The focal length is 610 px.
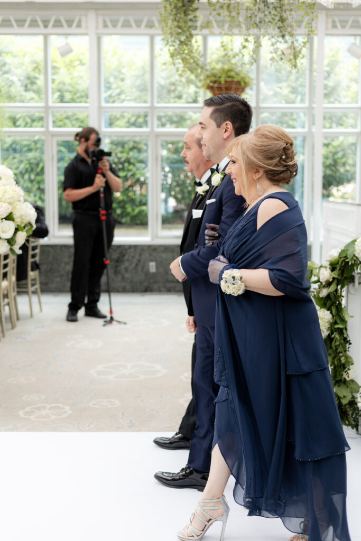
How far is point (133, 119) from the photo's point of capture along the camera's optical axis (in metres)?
8.62

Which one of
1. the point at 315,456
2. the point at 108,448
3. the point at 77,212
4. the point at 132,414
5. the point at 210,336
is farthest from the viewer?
the point at 77,212

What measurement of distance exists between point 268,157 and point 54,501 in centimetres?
162

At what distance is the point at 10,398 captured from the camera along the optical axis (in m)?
4.04

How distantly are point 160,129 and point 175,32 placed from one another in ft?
11.9

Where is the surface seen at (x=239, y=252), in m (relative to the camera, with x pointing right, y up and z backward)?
(0.20, 0.06, -2.06)

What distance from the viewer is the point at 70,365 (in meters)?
4.81

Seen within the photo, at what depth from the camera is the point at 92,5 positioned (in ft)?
25.7

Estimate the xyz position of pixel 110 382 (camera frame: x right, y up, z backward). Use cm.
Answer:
(-50, -80, -440)

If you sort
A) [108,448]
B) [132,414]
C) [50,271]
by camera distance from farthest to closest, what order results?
[50,271] > [132,414] > [108,448]

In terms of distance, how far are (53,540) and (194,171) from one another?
1683mm

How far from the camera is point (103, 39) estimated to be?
335 inches

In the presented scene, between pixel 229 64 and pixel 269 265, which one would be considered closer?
pixel 269 265

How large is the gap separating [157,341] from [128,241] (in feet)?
10.4

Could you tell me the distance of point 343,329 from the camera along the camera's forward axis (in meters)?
3.23

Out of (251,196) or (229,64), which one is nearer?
(251,196)

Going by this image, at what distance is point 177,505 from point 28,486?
674 millimetres

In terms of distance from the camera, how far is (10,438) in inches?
128

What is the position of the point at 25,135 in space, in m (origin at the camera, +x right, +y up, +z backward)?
(-2.17, 1.89, -8.61)

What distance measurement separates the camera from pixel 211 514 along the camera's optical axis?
213 centimetres

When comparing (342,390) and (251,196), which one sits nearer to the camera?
(251,196)

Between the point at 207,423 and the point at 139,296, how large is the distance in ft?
18.6

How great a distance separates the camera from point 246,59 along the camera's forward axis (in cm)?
816
